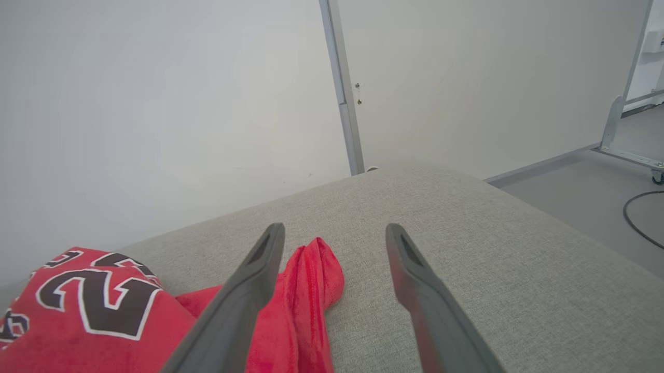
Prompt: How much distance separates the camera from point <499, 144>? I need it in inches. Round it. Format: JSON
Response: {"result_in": 30}

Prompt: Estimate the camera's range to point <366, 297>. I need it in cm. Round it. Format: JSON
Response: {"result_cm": 22}

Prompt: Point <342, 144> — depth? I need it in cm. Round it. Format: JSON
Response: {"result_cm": 62}

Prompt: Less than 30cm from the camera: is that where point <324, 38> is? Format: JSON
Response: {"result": false}

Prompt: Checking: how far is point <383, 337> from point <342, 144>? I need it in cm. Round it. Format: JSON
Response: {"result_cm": 50}

